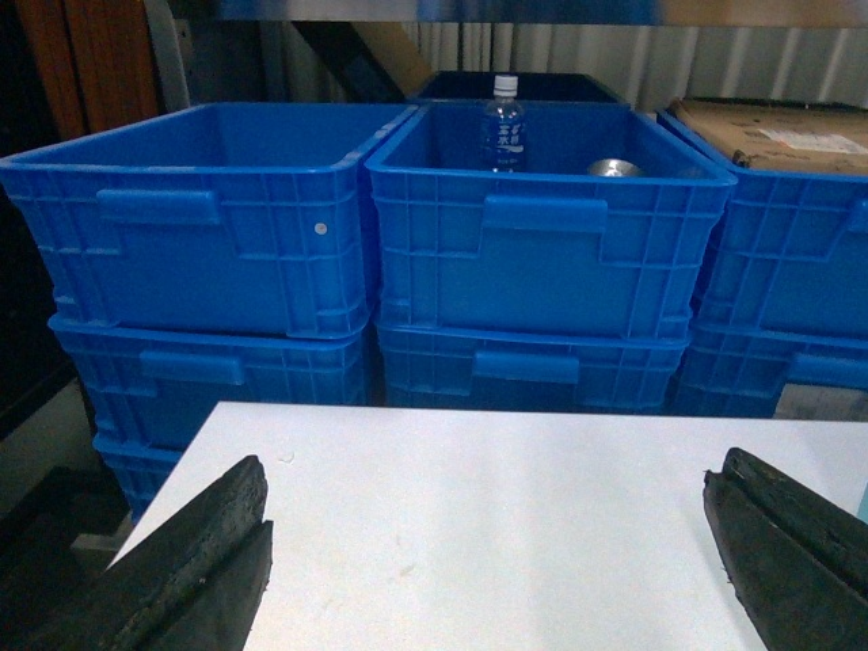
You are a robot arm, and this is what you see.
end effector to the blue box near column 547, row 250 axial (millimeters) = 389
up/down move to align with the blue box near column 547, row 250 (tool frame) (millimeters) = 112 down
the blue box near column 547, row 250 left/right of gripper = right
